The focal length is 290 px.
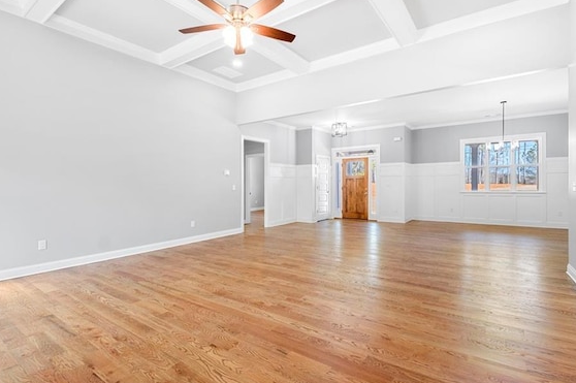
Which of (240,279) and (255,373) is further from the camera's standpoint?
(240,279)

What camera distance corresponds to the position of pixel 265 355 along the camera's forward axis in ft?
6.67

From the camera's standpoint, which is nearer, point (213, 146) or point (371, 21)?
point (371, 21)

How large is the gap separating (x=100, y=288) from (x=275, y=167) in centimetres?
556

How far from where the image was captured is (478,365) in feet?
6.06

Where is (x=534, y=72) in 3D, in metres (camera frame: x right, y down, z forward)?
(3.12, -1.50, 3.56)

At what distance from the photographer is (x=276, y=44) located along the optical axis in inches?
181

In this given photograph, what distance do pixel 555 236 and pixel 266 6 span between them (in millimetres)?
7418

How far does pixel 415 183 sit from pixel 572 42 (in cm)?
643

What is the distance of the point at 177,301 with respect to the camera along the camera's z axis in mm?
3018

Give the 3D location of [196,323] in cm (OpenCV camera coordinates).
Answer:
(-78, 113, 254)

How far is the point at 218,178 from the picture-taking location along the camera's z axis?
6.60 meters

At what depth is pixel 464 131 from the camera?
28.0 ft

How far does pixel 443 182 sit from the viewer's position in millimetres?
8889

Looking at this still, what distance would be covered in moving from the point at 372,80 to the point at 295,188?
4.97m

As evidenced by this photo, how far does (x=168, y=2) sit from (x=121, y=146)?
2463mm

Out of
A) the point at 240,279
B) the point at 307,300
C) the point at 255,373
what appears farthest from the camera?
the point at 240,279

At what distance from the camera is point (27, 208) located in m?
4.00

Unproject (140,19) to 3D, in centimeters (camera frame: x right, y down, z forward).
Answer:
(-204, -240, 412)

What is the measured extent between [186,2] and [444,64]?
3.51m

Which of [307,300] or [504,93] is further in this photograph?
[504,93]

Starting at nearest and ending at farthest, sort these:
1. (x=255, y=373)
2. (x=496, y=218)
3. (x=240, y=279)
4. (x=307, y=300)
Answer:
1. (x=255, y=373)
2. (x=307, y=300)
3. (x=240, y=279)
4. (x=496, y=218)

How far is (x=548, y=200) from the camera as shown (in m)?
7.43
